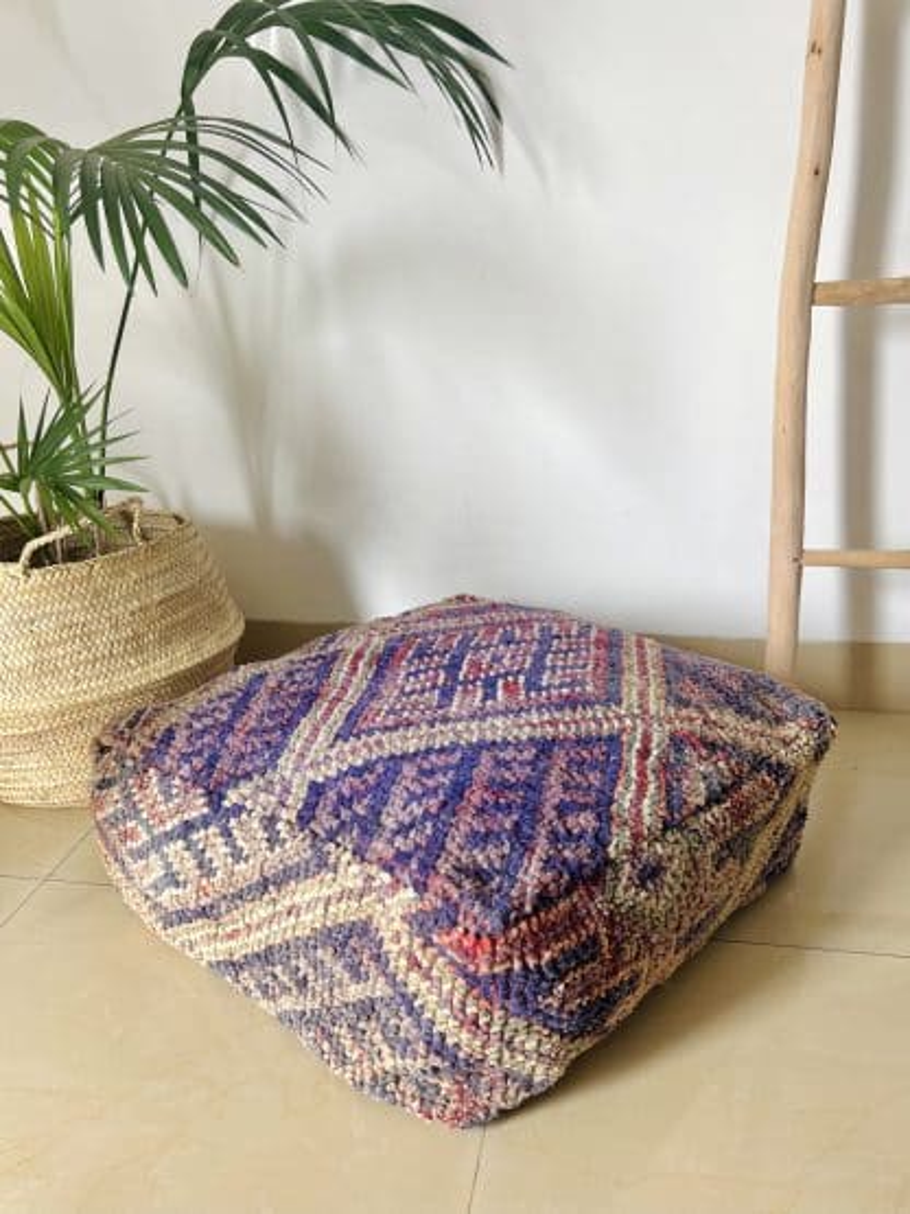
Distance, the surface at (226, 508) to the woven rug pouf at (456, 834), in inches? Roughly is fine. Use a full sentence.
A straight line from the surface at (226, 508) to the woven rug pouf at (456, 834) would be 41 inches long.
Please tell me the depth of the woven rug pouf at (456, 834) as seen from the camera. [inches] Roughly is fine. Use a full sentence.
The woven rug pouf at (456, 834) lies at roughly 72 inches from the camera.
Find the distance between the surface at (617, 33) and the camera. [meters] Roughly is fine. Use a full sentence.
In camera coordinates, the surface at (617, 33) has a depth of 2.35 meters.
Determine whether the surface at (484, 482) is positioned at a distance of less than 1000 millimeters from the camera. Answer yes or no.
No.
